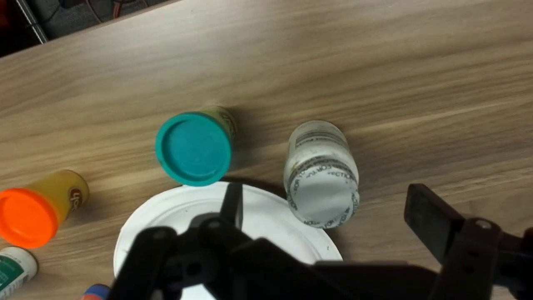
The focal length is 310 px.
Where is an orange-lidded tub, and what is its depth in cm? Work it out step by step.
Location: (49, 204)
Edge pixels: (34, 182), (53, 237)
Size in the image = sqrt((53 - 34)^2 + (237 - 182)^2) = 58 px
Real size ≈ 4.6 cm
Depth = focal length * real size / size in the image = 310 * 4.6 / 58 = 24.6 cm
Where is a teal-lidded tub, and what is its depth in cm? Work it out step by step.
Location: (195, 150)
Edge pixels: (156, 156), (231, 141)
Size in the image = sqrt((231 - 156)^2 + (156 - 141)^2) = 76 px
Real size ≈ 5.1 cm
Depth = focal length * real size / size in the image = 310 * 5.1 / 76 = 20.8 cm
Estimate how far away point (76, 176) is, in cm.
27.5
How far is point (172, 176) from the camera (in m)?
0.205
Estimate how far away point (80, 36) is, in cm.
23.3
